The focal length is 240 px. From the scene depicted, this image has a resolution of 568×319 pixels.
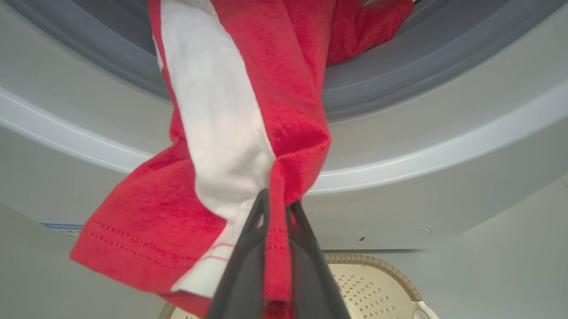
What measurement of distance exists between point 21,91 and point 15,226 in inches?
15.37

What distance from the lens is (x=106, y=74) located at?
0.137 metres

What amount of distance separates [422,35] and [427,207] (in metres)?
0.190

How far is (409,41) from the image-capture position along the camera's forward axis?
0.462 ft

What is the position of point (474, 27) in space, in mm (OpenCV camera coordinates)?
(97, -67, 119)

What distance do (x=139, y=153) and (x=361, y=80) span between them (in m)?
0.175

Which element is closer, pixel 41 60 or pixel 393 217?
pixel 41 60

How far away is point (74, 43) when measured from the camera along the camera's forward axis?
123 millimetres

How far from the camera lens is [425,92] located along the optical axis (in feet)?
0.515

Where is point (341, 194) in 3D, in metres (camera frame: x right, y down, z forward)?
(0.052, 0.032, 0.222)

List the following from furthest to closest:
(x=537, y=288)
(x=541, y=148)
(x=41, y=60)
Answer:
(x=537, y=288)
(x=541, y=148)
(x=41, y=60)

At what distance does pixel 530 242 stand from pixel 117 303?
721mm

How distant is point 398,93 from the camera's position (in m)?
0.155

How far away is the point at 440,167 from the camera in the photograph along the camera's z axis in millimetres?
193

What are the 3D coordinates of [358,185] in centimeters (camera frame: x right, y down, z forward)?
(6.4, 2.3, 21.2)

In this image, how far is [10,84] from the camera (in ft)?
0.452

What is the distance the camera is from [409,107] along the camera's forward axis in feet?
0.544

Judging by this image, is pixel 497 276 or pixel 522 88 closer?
pixel 522 88

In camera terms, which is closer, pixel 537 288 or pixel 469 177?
pixel 469 177

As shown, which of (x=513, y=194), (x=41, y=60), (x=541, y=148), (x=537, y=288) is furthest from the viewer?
(x=537, y=288)

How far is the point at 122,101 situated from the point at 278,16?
0.114m

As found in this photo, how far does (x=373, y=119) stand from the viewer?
0.174 metres

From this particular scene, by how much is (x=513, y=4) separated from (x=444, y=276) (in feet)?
1.398
